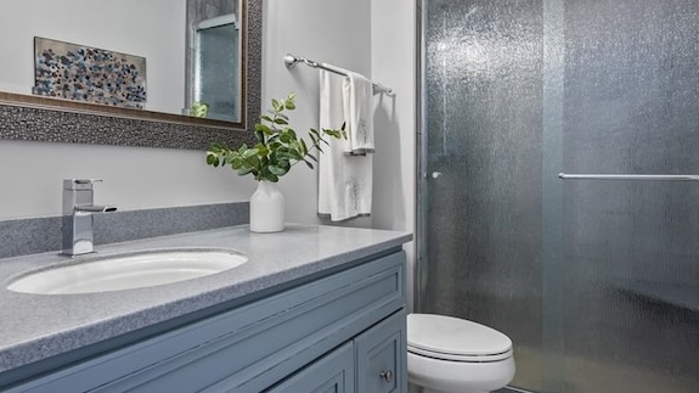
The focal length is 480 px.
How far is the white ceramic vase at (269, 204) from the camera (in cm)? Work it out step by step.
Edges: (267, 181), (266, 233)
Physical size ≈ 15.2 cm
Size in the image = √((267 - 266)² + (233 - 181)²) = 52 px
Depth = focal length · physical size / size in the image = 480 · 15.2 / 52 = 140.3 cm
